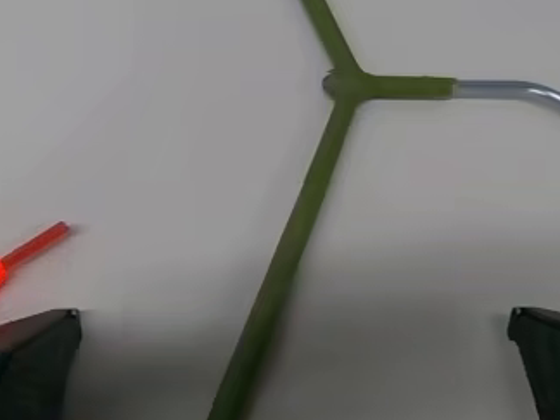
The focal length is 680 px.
Question: From this vantage point, how far off is the point at (101, 211)?
(A) 0.023m
(B) 0.038m
(C) 0.065m
(D) 0.109m
Answer: (D)

Question: what depth is the point at (211, 301) at
(A) 0.195m
(B) 0.104m
(C) 0.055m
(D) 0.368m
Answer: (B)

Question: Of the point at (325, 362) and the point at (37, 360), which sits deeper in the scene?
(A) the point at (325, 362)
(B) the point at (37, 360)
Answer: (A)

Question: What's the depth to the point at (330, 249)?
(A) 0.221m
(B) 0.056m
(C) 0.441m
(D) 0.111m
Answer: (D)

Question: I'd like the distance from the camera to the point at (353, 407).
(A) 0.100m
(B) 0.142m
Answer: (A)

